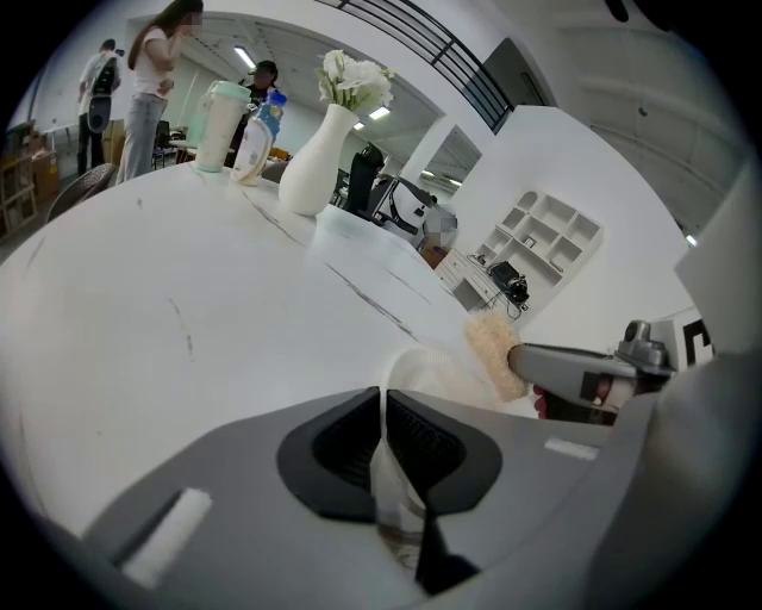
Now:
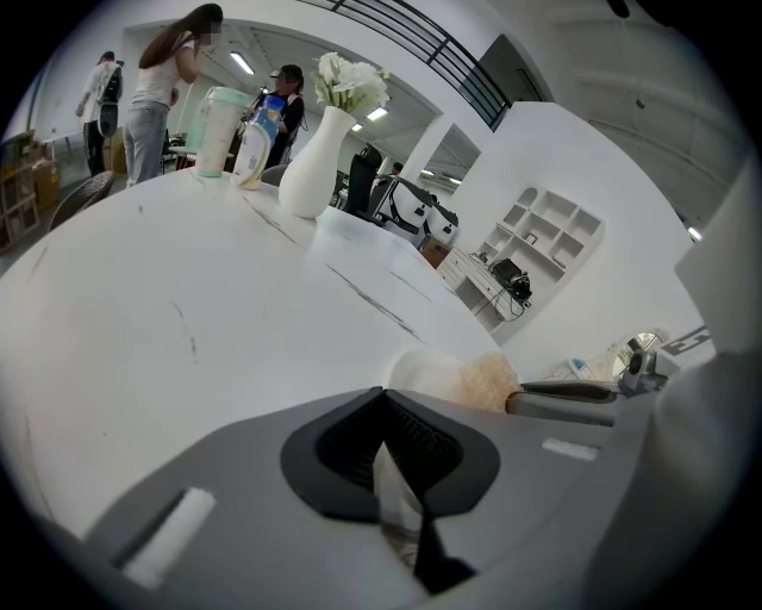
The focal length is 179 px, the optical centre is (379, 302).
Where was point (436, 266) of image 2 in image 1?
[434, 266]
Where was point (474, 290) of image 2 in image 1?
[471, 291]
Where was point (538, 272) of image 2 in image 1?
[536, 275]
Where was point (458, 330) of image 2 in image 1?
[456, 332]
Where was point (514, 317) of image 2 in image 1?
[511, 320]
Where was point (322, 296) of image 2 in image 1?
[320, 294]
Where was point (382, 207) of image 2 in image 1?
[382, 207]
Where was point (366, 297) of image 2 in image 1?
[364, 296]
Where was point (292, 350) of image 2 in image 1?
[289, 349]
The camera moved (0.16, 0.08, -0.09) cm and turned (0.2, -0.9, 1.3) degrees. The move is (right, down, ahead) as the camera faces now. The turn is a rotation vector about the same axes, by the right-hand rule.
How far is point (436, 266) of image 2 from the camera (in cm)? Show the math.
Same point in image 1: (434, 266)
Lens distortion: small
With the camera's turn undone = (434, 266) rotated by (-0.2, 0.9, -1.3) degrees = (436, 265)
Parallax in y = 265 - 266 = -1 px, too small to triangulate
Depth ~ 243.5 cm
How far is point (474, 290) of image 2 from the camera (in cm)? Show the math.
Same point in image 1: (471, 291)
Lens distortion: small
With the camera's turn undone = (471, 291) rotated by (-0.2, 0.9, -1.3) degrees = (474, 289)
Parallax in y = 289 - 290 = -1 px, too small to triangulate
Depth ~ 193.0 cm
